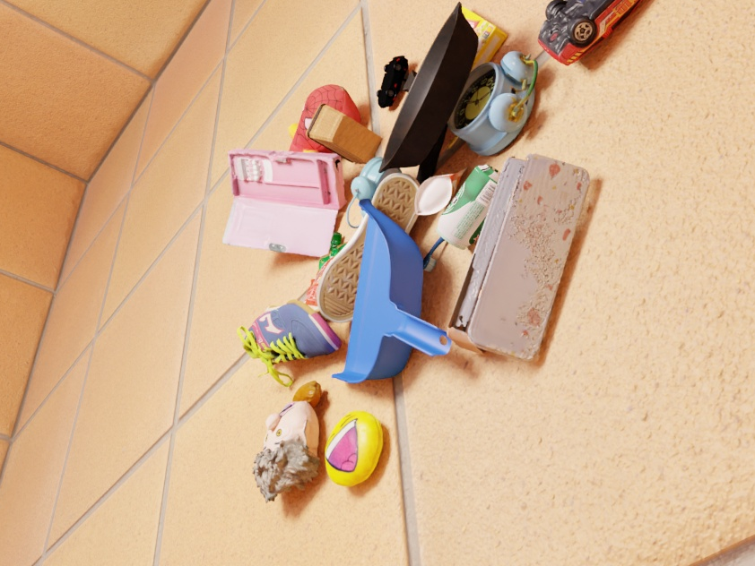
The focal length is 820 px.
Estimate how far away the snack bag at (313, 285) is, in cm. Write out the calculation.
Edge pixels: (341, 234), (307, 305)
Actual size: about 12.2 cm
Apparent size = sqrt((341 - 307)^2 + (305 - 234)^2) = 79 px
Distance = focal length * actual size / apparent size = 820 * 12.2 / 79 = 126.6 cm
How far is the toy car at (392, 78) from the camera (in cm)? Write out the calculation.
Edge pixels: (401, 55), (385, 108)
Actual size: about 9.1 cm
Apparent size = sqrt((401 - 385)^2 + (108 - 55)^2) = 55 px
Distance = focal length * actual size / apparent size = 820 * 9.1 / 55 = 135.7 cm
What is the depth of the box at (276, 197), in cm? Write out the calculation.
Edge pixels: (232, 203), (344, 203)
Actual size: about 19.1 cm
Apparent size = 344 - 232 = 112 px
Distance = focal length * actual size / apparent size = 820 * 19.1 / 112 = 139.8 cm
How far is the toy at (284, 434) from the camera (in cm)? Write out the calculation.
Edge pixels: (305, 383), (302, 487)
Actual size: about 14.2 cm
Apparent size = sqrt((305 - 302)^2 + (487 - 383)^2) = 104 px
Distance = focal length * actual size / apparent size = 820 * 14.2 / 104 = 112.0 cm
